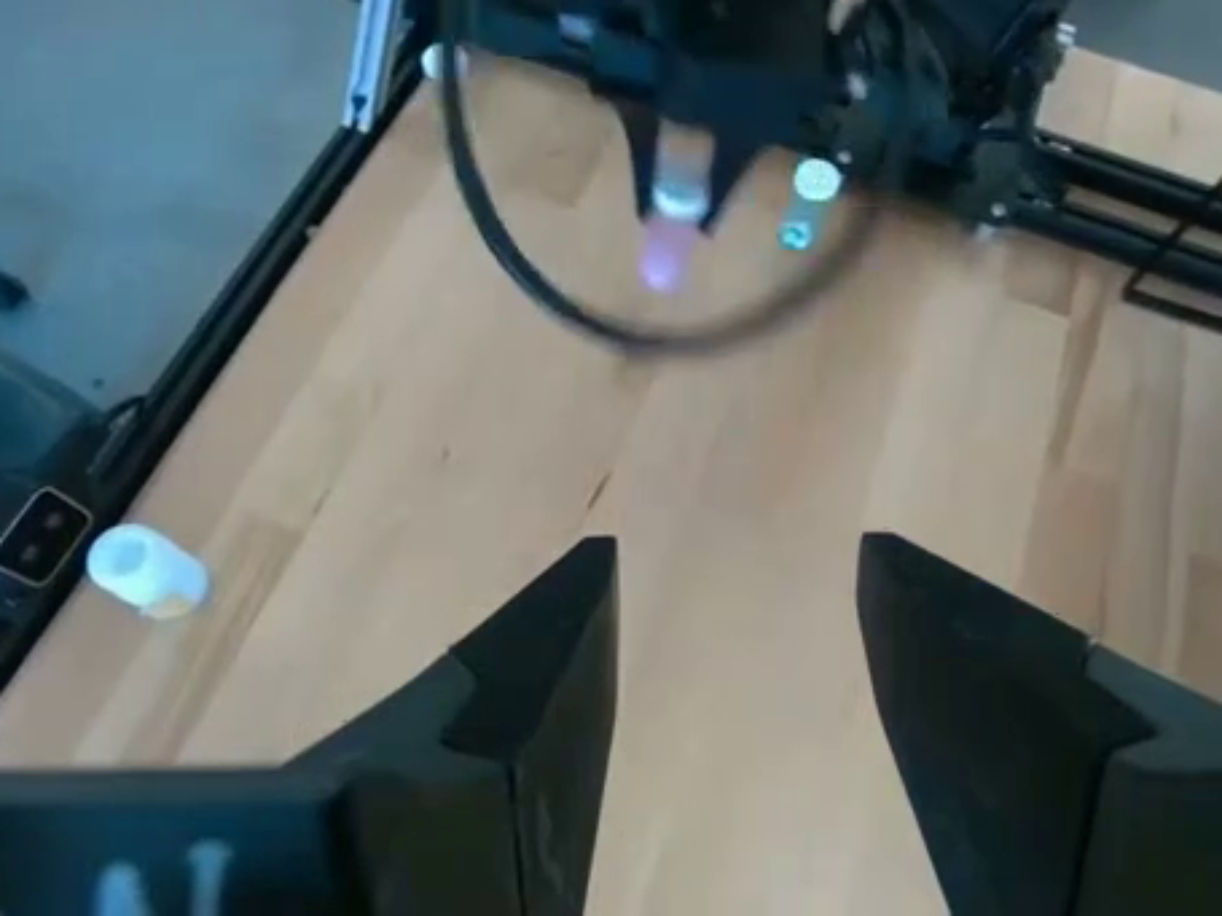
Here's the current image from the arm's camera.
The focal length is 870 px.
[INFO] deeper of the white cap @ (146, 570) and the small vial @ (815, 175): the small vial
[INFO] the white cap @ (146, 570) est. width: 35 mm
